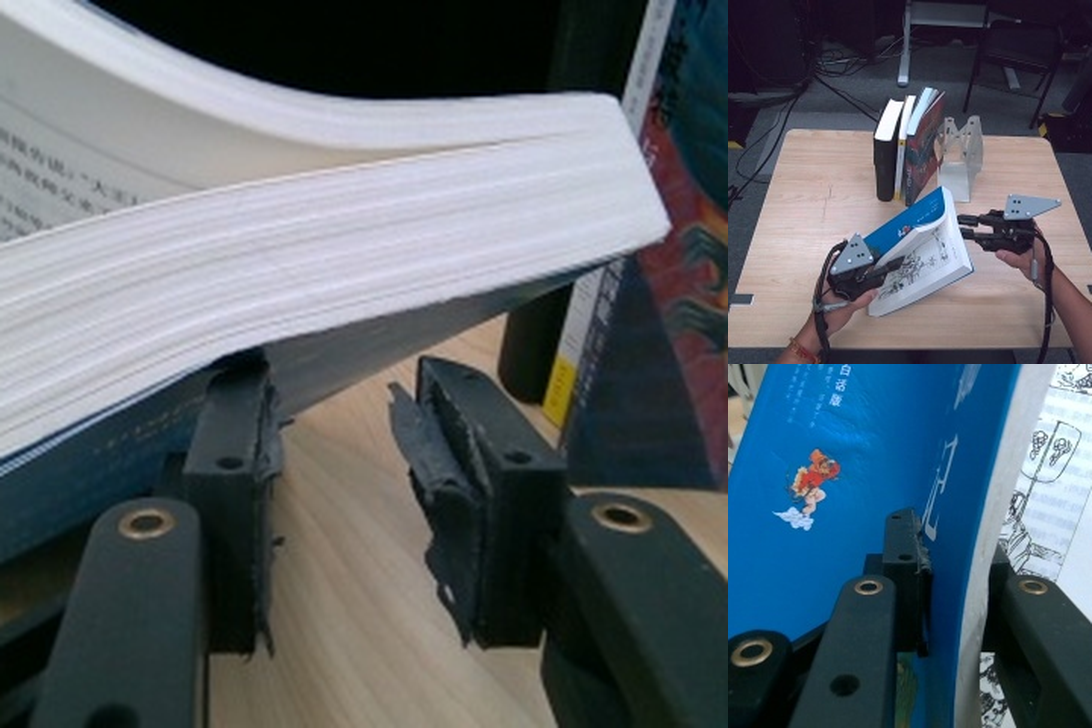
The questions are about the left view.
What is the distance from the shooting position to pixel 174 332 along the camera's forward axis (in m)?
0.109

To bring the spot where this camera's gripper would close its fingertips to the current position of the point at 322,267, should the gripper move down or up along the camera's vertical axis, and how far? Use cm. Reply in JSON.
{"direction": "up", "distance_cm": 2.4}

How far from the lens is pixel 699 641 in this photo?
2.15 inches

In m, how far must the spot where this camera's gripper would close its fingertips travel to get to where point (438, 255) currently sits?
0.035

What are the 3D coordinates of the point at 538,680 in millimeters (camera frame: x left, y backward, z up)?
(-59, -235, -110)

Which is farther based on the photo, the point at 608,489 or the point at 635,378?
the point at 608,489

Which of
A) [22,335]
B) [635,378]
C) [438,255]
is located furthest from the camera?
[635,378]

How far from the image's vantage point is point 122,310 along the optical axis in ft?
0.353

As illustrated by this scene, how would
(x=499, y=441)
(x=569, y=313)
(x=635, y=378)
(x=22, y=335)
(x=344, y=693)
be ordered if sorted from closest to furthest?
(x=499, y=441) → (x=22, y=335) → (x=344, y=693) → (x=635, y=378) → (x=569, y=313)

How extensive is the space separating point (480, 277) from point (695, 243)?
0.492ft

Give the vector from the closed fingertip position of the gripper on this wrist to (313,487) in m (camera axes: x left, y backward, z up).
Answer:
(0.019, -0.189, -0.050)

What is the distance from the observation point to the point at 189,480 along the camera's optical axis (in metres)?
0.070

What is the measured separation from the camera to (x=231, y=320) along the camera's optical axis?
11.0 centimetres

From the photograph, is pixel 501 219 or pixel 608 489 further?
pixel 608 489

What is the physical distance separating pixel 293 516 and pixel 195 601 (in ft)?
0.777

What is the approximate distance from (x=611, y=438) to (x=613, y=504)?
23.4 centimetres

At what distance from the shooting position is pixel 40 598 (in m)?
0.249

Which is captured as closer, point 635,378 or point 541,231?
point 541,231

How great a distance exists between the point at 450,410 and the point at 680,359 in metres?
0.209

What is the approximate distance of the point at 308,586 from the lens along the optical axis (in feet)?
0.855

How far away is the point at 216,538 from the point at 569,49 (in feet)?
0.830

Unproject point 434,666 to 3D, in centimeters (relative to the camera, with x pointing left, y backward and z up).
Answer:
(-2.5, -23.8, -10.7)

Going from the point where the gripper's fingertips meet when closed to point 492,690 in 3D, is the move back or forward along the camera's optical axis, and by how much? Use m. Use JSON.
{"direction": "forward", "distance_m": 0.119}

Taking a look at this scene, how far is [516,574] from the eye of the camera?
7.9 centimetres

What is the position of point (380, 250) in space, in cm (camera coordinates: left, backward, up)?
(-0.3, -12.2, 2.1)

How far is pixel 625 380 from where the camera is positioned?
0.904 feet

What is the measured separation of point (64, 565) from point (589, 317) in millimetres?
244
